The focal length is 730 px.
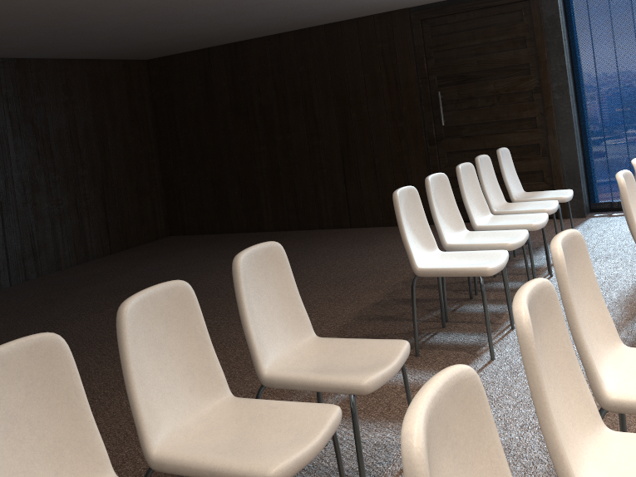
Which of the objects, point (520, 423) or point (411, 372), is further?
point (411, 372)

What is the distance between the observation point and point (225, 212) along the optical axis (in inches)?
379

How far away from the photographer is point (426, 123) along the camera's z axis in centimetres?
810

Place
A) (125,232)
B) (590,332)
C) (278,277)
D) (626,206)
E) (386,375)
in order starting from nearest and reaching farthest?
(590,332)
(386,375)
(278,277)
(626,206)
(125,232)

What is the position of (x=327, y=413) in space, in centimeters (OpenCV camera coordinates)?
(3, 52, 232)

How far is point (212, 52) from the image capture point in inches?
363

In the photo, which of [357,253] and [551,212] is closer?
[551,212]

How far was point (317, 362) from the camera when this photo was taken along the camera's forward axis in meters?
2.85

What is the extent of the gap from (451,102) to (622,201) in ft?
14.9

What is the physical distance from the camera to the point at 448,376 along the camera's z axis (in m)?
1.32

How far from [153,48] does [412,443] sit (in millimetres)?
8212

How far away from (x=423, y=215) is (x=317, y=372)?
1936 millimetres

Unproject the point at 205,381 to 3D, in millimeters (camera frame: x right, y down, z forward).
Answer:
(-370, 463, 2492)

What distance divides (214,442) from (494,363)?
2.04 meters

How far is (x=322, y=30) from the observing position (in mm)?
8435

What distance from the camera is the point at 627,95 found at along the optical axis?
23.9 feet

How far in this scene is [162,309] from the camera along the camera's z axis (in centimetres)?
240

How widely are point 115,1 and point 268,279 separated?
11.2 ft

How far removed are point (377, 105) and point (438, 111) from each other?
2.39ft

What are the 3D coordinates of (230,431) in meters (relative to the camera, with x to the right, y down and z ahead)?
(-0.27, 0.58, 2.33)

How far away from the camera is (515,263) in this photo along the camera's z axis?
6.01 meters

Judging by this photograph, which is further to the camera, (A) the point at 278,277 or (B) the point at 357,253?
(B) the point at 357,253

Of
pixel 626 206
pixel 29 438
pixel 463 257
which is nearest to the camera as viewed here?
pixel 29 438
